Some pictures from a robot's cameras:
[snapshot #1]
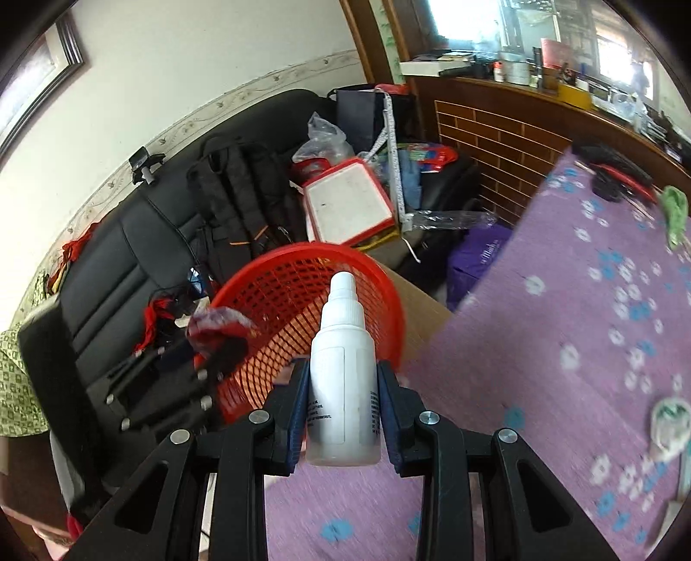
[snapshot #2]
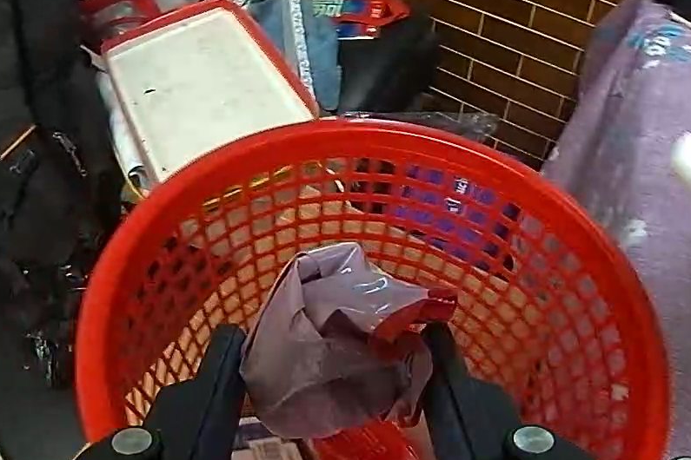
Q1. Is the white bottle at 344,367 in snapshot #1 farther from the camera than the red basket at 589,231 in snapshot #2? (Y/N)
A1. N

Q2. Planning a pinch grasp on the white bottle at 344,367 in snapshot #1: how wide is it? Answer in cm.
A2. 2.8 centimetres

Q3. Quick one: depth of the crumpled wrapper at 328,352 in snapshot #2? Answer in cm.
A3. 9.1 centimetres

